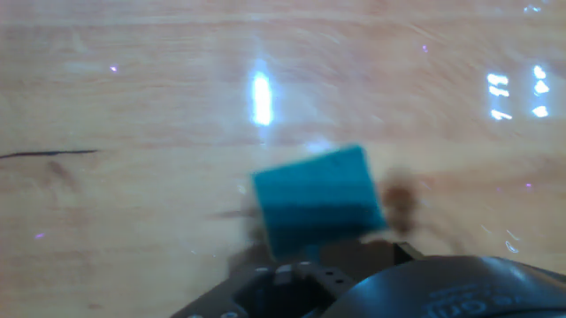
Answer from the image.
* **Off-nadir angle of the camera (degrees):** 2°
